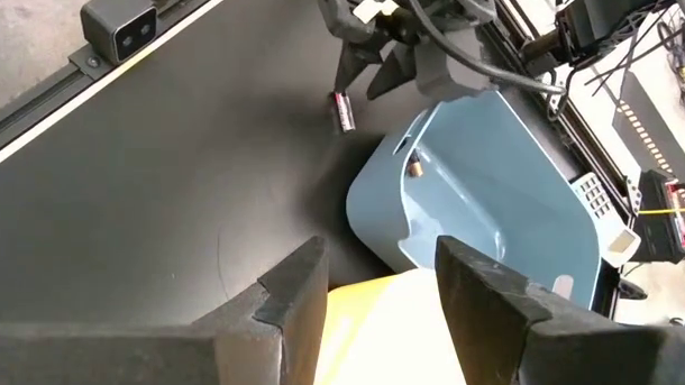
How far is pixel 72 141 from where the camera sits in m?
0.282

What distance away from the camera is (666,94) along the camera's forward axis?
3241mm

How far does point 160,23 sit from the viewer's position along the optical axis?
0.330 m

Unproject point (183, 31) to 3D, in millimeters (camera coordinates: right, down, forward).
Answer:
(-151, -153, 342)

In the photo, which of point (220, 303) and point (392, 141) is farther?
point (392, 141)

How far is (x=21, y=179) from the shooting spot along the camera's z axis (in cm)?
26.2

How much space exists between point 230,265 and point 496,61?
1.705 ft

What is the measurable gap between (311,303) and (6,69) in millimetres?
1230

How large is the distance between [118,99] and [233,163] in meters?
0.107

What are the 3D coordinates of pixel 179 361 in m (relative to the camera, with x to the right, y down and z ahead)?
(-0.015, 0.016, 0.034)

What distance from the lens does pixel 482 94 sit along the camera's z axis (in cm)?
36.7

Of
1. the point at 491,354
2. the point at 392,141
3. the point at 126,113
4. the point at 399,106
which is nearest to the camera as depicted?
the point at 491,354

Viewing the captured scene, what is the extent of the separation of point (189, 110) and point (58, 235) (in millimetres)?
143

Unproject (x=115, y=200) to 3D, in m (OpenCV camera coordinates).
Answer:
(-0.182, 0.006, 0.288)

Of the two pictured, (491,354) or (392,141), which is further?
(392,141)

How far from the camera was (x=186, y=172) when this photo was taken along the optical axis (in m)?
0.320

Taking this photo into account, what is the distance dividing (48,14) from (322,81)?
1057mm

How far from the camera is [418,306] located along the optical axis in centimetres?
28.3

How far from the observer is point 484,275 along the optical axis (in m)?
0.077

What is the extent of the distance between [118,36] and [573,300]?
50.6cm

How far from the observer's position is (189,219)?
314mm

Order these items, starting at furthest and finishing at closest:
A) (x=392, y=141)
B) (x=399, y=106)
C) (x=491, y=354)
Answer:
(x=399, y=106)
(x=392, y=141)
(x=491, y=354)

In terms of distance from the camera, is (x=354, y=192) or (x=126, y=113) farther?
(x=354, y=192)
